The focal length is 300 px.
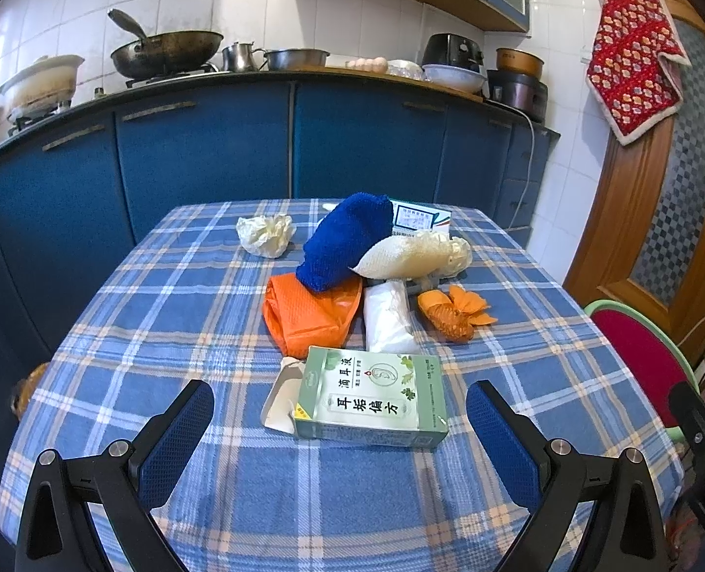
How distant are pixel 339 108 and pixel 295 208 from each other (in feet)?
1.080

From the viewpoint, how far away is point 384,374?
0.565 ft

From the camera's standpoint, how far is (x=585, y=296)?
1097mm

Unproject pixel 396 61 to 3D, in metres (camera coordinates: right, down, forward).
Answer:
(0.167, -0.825, 0.874)

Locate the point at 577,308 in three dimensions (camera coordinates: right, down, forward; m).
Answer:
(0.267, 0.025, 0.284)

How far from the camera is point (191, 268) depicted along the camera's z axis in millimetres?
304

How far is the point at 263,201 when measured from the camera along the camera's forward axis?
19.04 inches

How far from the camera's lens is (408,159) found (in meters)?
0.781

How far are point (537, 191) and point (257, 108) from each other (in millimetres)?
1293

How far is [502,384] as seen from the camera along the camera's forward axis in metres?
0.197

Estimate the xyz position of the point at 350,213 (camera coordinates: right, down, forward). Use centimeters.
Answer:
(-0.1, -5.4, 22.0)

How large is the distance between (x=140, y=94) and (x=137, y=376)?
537 millimetres

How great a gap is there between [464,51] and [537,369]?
1.171 metres

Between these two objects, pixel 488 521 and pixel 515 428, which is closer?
pixel 515 428

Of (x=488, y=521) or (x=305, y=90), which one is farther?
(x=305, y=90)

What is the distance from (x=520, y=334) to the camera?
9.69 inches

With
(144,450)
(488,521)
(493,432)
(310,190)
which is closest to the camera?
(144,450)

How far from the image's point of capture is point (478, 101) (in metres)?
0.760

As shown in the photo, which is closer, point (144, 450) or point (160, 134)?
point (144, 450)

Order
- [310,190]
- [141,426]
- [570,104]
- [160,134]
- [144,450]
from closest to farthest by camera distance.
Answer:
[144,450] → [141,426] → [160,134] → [310,190] → [570,104]

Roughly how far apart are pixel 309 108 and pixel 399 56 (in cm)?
83.8

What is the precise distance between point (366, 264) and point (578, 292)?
138.7 centimetres

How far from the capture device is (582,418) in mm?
166
